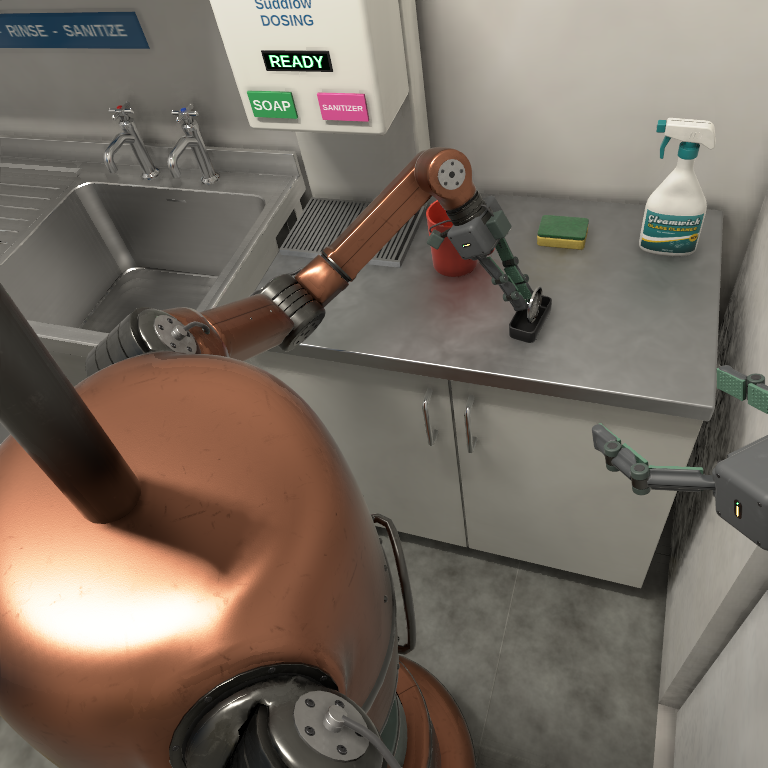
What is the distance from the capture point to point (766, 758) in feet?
2.96

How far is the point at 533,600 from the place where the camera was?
1.82 meters

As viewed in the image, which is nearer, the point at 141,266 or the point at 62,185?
the point at 62,185

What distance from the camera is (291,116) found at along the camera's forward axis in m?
1.24

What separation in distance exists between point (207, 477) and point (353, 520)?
131 millimetres

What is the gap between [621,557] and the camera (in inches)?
63.37

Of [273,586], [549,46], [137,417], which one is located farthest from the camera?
[549,46]

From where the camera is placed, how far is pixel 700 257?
1307 mm

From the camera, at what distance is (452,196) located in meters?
1.08

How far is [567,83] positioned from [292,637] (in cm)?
117.1

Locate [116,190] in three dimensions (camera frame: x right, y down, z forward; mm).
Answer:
(-701, -507, 1771)

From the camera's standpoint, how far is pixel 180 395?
0.64m

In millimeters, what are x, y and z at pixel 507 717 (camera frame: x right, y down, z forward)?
(301, 813, 1648)

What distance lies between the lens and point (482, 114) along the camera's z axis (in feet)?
4.58

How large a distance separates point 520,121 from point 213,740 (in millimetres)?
1261

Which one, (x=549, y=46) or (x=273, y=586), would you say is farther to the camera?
(x=549, y=46)

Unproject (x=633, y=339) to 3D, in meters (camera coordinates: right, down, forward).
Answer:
(0.444, -0.079, 1.203)

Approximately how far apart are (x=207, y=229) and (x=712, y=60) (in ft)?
3.95

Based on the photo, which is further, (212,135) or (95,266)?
(95,266)

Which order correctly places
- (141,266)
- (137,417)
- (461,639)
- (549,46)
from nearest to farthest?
(137,417) → (549,46) → (461,639) → (141,266)

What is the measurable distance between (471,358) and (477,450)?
29.0 centimetres

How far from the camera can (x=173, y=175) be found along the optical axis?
1.56 metres

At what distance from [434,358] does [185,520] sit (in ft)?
2.48
